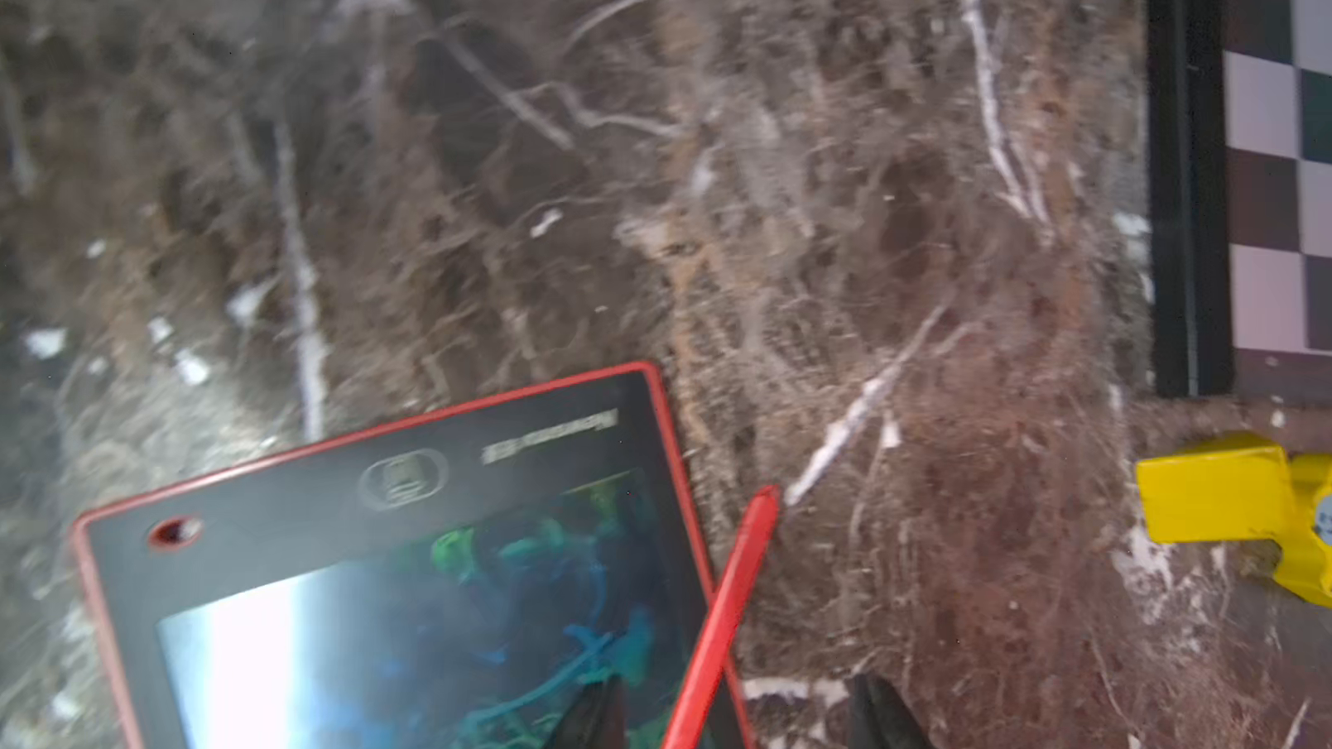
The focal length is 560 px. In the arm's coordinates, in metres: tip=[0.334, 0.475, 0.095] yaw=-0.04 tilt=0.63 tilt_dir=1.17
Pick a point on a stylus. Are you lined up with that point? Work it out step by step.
Stylus: at (704, 672)
Where the gripper would land, going straight down: (668, 605)
Error right in the image ≈ 0.012 m
Error up in the image ≈ -0.019 m
Image right, in the arm's axes = (cos(yaw), sin(yaw)) = (cos(-0.04), sin(-0.04)) = (0.999, -0.040)
Image up, in the arm's axes = (-sin(yaw), cos(yaw)) = (0.040, 0.999)
Move = error right · image right + error up · image up = 0.012 · (0.999, -0.040) + (-0.019) · (0.040, 0.999) = (0.011, -0.019) m
Target = tip + move = (0.334, 0.475) + (0.011, -0.019) = (0.345, 0.456) m
Distance to move = √(0.011² + (-0.019)²) = 0.022 m
Lined up (within 0.02 m)? 0.022 ≥ 0.02, so no
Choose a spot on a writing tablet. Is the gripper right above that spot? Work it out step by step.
Writing tablet: at (363, 606)
Where the gripper would land, going straight down: (668, 605)
Error right in the image ≈ -0.080 m
Error up in the image ≈ 0.003 m
Image right, in the arm's axes = (cos(yaw), sin(yaw)) = (cos(-0.04), sin(-0.04)) = (0.999, -0.040)
Image up, in the arm's axes = (-sin(yaw), cos(yaw)) = (0.040, 0.999)
Move = error right · image right + error up · image up = -0.080 · (0.999, -0.040) + 0.003 · (0.040, 0.999) = (-0.080, 0.006) m
Target = tip + move = (0.334, 0.475) + (-0.080, 0.006) = (0.254, 0.481) m
Distance to move = √((-0.080)² + 0.006²) = 0.080 m
Lined up (within 0.02 m)? 0.080 ≥ 0.02, so no
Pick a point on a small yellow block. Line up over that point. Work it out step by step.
Small yellow block: at (1228, 489)
Where the gripper would land, going straight down: (668, 605)
Error right in the image ≈ 0.195 m
Error up in the image ≈ 0.032 m
Image right, in the arm's axes = (cos(yaw), sin(yaw)) = (cos(-0.04), sin(-0.04)) = (0.999, -0.040)
Image up, in the arm's axes = (-sin(yaw), cos(yaw)) = (0.040, 0.999)
Move = error right · image right + error up · image up = 0.195 · (0.999, -0.040) + 0.032 · (0.040, 0.999) = (0.196, 0.024) m
Target = tip + move = (0.334, 0.475) + (0.196, 0.024) = (0.530, 0.499) m
Distance to move = √(0.196² + 0.024²) = 0.197 m
Lined up already (within 0.02 m)? 0.197 ≥ 0.02, so no
